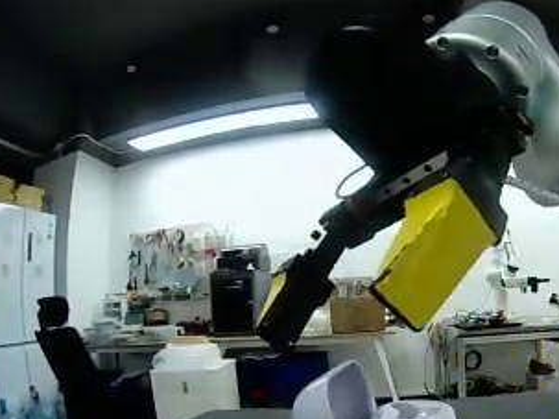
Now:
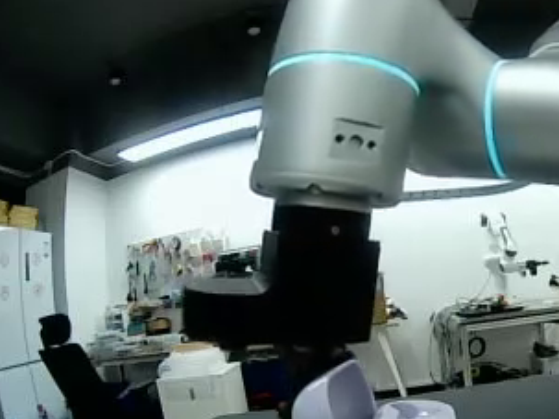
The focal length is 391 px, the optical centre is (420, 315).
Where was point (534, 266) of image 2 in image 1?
[535, 283]
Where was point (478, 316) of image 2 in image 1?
[476, 329]
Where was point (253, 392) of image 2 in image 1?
[246, 389]
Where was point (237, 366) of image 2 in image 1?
[231, 363]
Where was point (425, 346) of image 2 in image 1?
[421, 356]
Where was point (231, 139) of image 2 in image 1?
[241, 136]
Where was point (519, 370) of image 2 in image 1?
[514, 385]
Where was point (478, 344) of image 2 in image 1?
[474, 357]
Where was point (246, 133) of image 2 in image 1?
[256, 131]
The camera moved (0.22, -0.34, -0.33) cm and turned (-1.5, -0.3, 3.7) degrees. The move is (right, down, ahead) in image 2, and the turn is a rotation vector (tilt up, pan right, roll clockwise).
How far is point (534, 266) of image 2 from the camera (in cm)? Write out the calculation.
Match in image 1: (535, 283)
Lens distortion: small
Without the rotation = (535, 283) rotated by (1.5, 0.3, -3.7) degrees = (535, 265)
Disparity in x = 535 - 534 = 1 px, too small to triangulate
Estimated depth ≈ 257.7 cm
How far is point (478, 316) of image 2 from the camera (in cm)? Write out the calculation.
Match in image 1: (476, 329)
Lens distortion: small
Without the rotation = (476, 329) rotated by (1.5, 0.3, -3.7) degrees = (479, 315)
Disparity in x = 479 - 478 = 1 px, too small to triangulate
Estimated depth ≈ 224.2 cm
